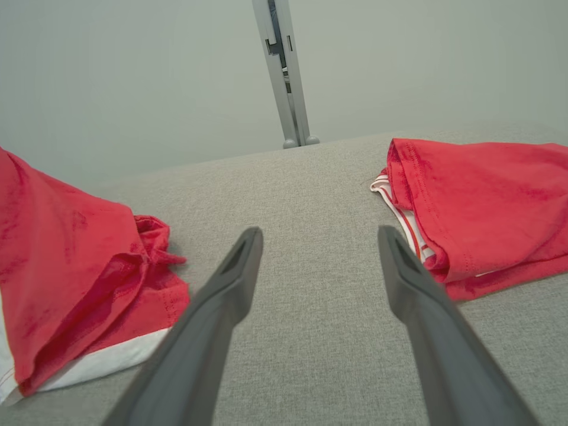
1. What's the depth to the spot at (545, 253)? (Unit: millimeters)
Depth: 207 millimeters.
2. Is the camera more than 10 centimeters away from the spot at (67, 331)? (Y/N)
Y
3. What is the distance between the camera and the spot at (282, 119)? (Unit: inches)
Close to 33.0 inches.
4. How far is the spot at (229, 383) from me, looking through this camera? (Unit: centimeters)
20.7 centimeters.
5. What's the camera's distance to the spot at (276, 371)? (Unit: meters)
About 0.206 meters from the camera.
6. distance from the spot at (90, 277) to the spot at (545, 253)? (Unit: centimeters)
36.1 centimeters or so.
